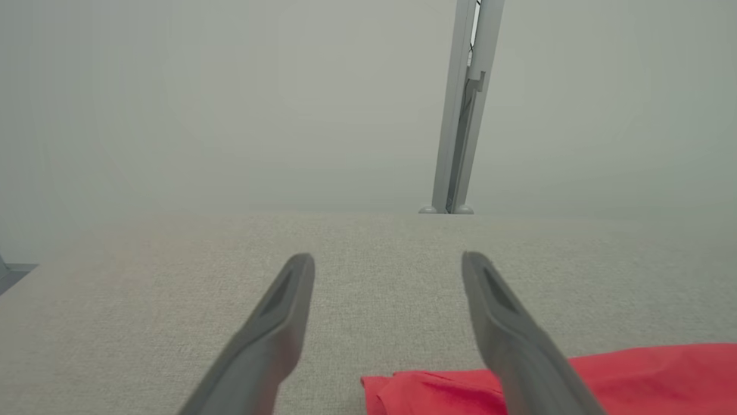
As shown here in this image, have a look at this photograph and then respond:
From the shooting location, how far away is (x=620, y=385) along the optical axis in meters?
0.199

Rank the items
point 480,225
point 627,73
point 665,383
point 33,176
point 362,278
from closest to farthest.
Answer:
point 665,383, point 362,278, point 480,225, point 627,73, point 33,176

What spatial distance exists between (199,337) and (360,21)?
549 mm

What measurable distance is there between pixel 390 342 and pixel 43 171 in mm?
850

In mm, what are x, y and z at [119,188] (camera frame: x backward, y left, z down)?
(-777, 503, -37)

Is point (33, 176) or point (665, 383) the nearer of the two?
point (665, 383)

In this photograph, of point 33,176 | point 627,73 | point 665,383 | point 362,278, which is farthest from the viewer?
point 33,176

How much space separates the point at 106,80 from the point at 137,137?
10.5 cm

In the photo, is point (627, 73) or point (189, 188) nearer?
point (627, 73)

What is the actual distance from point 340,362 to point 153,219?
0.324 metres

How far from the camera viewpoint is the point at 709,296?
30.7 cm

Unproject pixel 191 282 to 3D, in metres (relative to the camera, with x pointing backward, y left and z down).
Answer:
(-0.329, 0.155, 0.066)

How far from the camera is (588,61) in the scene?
64.1 centimetres

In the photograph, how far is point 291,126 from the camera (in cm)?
71.1

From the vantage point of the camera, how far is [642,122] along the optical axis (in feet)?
2.226

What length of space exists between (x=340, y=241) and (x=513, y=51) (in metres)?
0.488

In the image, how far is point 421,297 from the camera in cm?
30.6

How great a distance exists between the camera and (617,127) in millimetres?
687

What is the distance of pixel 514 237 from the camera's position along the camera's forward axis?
407 mm

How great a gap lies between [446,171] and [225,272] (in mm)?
509

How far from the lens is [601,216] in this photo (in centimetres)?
77.0

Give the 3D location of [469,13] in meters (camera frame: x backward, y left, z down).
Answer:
(-0.620, -0.168, -0.320)

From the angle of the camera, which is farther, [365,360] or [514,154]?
[514,154]
